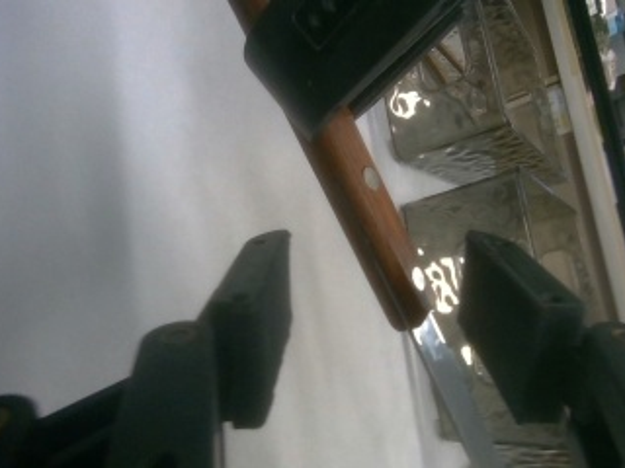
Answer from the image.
Which object, the point at (x=520, y=398) or the point at (x=290, y=225), has more distance to the camera? point at (x=290, y=225)
Roughly how far is the point at (x=512, y=82) from the point at (x=301, y=344) in the actual scene in centimeters? Digits only. 43.9
Which sits in front relative to the camera, the point at (x=49, y=357) or the point at (x=301, y=344)? point at (x=49, y=357)
am i right that the point at (x=350, y=61) is further from camera than the point at (x=512, y=82)
Yes or no? no
Tell me the distance between the camera and the point at (x=329, y=36). [centimeters] Digits only. 7.7
